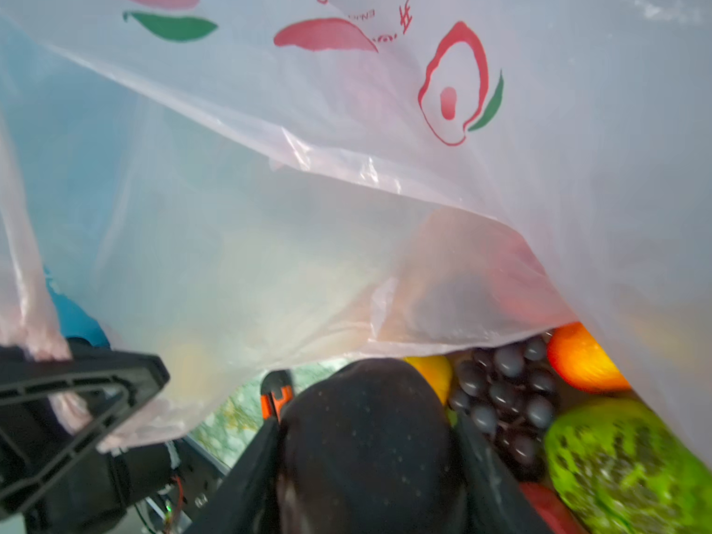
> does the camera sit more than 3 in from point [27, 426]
yes
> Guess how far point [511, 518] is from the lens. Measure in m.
Its depth is about 0.060 m.
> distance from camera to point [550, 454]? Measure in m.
The depth is 0.185 m.
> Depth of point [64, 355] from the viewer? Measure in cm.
Point [64, 355] sits about 14.0 cm away.
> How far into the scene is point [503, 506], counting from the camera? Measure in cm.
Estimated at 6.2 cm.
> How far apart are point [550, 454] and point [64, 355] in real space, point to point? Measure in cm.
The distance is about 25.5 cm.
